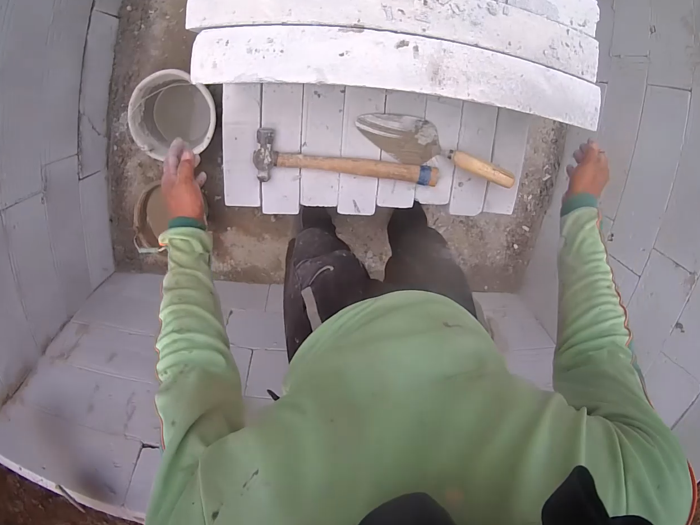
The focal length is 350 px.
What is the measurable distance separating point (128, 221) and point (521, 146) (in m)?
1.361

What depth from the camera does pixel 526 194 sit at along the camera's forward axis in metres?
1.278

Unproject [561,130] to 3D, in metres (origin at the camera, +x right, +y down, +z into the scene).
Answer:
(0.891, -0.541, 1.178)

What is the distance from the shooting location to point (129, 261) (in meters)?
1.217

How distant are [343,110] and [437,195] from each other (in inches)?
9.82

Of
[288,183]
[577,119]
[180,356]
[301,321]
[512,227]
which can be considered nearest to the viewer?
[180,356]

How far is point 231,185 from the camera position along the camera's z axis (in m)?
0.631

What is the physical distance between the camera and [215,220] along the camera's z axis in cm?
124.3

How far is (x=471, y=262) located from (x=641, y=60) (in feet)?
3.617

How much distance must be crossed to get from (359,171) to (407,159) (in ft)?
0.330

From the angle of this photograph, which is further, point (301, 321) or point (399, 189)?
point (399, 189)

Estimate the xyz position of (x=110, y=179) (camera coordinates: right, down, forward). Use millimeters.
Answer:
(-941, -304, 1085)

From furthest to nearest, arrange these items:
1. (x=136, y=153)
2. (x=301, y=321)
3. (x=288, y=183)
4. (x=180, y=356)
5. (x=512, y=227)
1. (x=512, y=227)
2. (x=136, y=153)
3. (x=288, y=183)
4. (x=301, y=321)
5. (x=180, y=356)

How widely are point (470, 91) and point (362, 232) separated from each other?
0.921m

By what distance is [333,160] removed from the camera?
593 mm

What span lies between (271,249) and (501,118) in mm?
961

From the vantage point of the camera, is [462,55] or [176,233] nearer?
[462,55]

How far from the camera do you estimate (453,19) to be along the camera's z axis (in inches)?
13.59

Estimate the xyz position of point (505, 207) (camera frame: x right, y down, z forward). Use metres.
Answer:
(0.340, -0.117, 0.694)

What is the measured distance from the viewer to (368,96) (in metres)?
0.574

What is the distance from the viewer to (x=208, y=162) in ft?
3.793

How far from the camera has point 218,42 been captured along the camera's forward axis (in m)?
0.344
